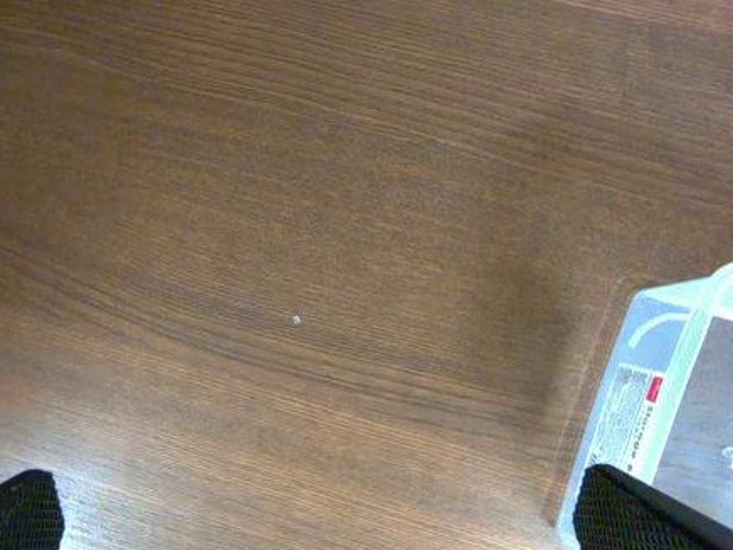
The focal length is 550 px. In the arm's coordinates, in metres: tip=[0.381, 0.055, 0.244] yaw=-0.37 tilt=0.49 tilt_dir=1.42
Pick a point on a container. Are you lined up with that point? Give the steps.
Container: pixel (727, 412)
Spot straight below the gripper: (364, 365)
Offset right in the picture ≈ 0.218 m
Offset up in the picture ≈ -0.024 m
Picture right, in the arm's axes = (cos(yaw), sin(yaw)) = (cos(-0.37), sin(-0.37)) = (0.932, -0.362)
Picture up, in the arm's axes = (-sin(yaw), cos(yaw)) = (0.362, 0.932)
Move = offset right × picture right + offset up × picture up = 0.218 × (0.932, -0.362) + (-0.024) × (0.362, 0.932) = (0.194, -0.101) m
New position = tip + move = (0.381, 0.055) + (0.194, -0.101) = (0.575, -0.046) m
Distance to move = √(0.194² + (-0.101)²) = 0.219 m
Lined up (within 0.02 m)? 0.219 ≥ 0.02, so no
